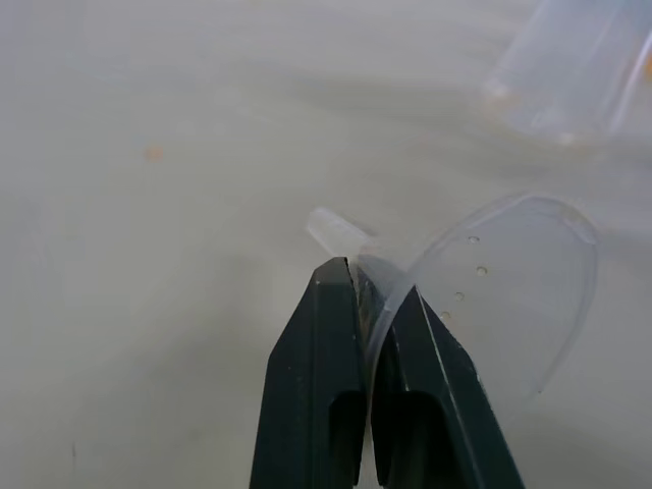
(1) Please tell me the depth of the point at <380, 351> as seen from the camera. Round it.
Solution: Roughly 0.07 m.
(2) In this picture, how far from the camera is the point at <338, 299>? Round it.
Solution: Around 0.07 m.
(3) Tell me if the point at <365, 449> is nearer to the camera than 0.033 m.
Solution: no
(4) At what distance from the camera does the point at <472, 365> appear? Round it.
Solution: Maybe 0.06 m.
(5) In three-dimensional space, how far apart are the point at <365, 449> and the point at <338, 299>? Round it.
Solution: roughly 0.03 m
